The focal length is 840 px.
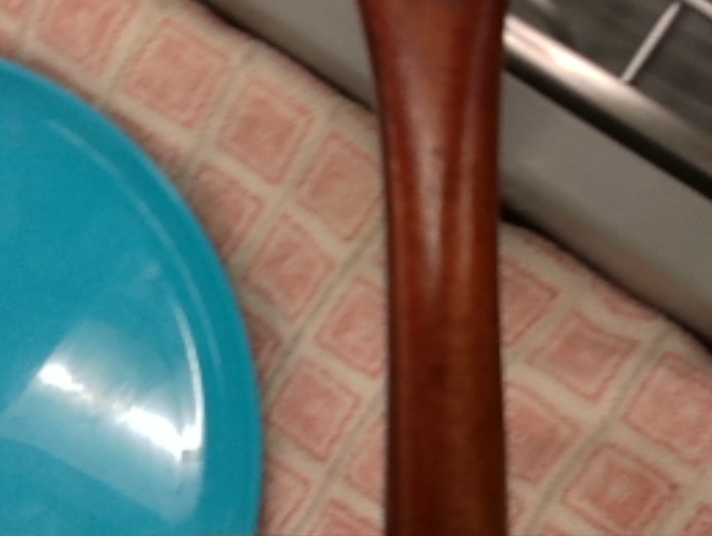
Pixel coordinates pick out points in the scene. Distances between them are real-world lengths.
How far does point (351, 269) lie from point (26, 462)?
0.09 m

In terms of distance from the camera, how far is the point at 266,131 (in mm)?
179

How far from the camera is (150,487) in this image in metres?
0.19

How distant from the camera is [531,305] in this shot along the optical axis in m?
0.18

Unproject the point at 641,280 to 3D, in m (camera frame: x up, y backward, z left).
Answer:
(-0.002, -0.167, -0.057)

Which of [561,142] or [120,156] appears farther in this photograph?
[120,156]

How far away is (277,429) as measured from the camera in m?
0.19

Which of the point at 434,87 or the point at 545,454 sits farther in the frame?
the point at 545,454

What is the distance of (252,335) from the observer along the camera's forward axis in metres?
0.19

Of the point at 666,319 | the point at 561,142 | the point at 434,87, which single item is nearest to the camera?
the point at 434,87

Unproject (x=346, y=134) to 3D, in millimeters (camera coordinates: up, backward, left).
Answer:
(28, -175, 2)

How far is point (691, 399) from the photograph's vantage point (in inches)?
6.56

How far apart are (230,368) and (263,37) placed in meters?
0.07

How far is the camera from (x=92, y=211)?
0.19m

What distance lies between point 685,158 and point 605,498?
0.230 ft

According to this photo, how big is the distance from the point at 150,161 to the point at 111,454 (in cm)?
6.5

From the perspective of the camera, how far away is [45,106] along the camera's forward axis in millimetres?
184

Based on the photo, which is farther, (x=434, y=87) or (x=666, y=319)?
(x=666, y=319)

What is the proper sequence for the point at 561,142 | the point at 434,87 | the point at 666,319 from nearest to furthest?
1. the point at 434,87
2. the point at 561,142
3. the point at 666,319

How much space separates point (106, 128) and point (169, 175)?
0.02m

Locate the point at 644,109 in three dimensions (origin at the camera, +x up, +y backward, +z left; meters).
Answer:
(0.029, -0.153, -0.053)

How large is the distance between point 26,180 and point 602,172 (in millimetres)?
124

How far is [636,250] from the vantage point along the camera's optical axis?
0.15 meters
